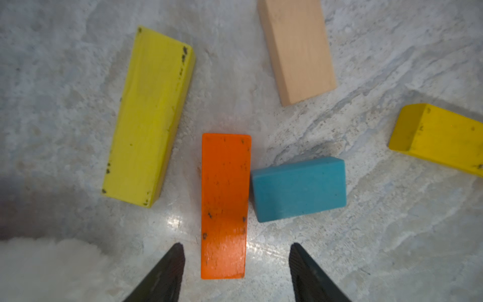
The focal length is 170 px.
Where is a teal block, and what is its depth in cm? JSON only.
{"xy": [299, 189], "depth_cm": 10.4}
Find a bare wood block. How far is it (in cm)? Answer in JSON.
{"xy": [298, 49], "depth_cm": 9.2}
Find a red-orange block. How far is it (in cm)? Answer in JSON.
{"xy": [225, 203], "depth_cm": 10.3}
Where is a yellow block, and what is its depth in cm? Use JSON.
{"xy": [148, 117], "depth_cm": 9.2}
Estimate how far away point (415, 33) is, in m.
0.109
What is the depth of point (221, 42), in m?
0.102
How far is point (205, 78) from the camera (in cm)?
10.4
